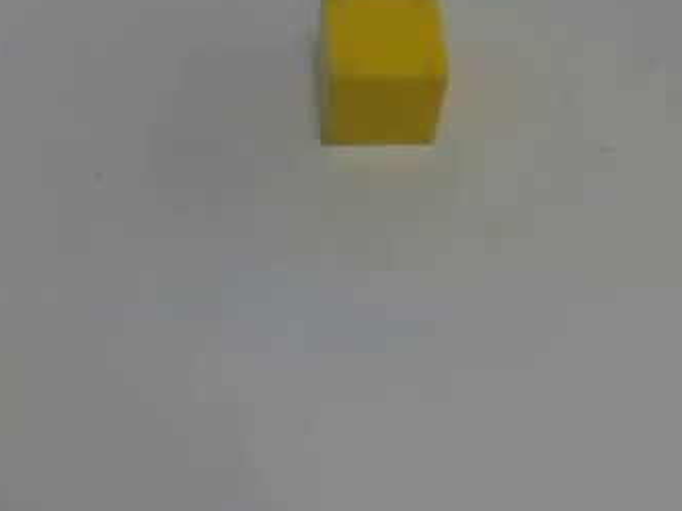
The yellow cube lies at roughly 411 mm from the camera.
